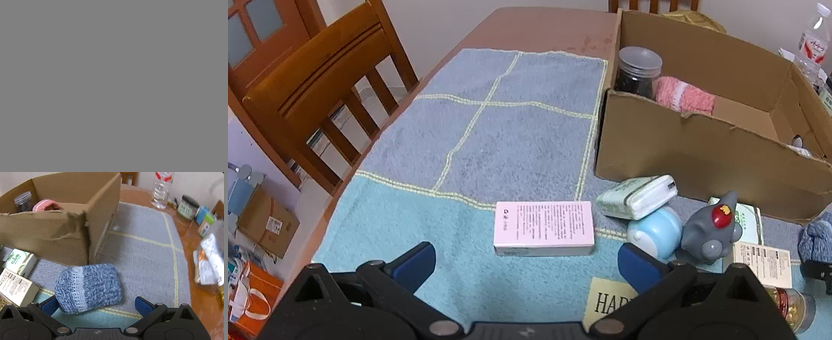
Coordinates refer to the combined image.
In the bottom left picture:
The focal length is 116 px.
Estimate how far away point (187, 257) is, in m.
0.194
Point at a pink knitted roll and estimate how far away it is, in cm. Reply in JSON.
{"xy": [46, 205], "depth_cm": 22.4}
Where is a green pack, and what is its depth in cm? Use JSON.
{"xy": [20, 261], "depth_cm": 16.2}
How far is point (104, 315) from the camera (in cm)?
13.9
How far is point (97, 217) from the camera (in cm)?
11.8
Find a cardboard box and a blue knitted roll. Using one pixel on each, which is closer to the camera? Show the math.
Cardboard box: at (64, 225), depth ≈ 9.9 cm
Blue knitted roll: at (88, 287), depth ≈ 12.2 cm
Comparison: 9.9 < 12.2
Answer: cardboard box
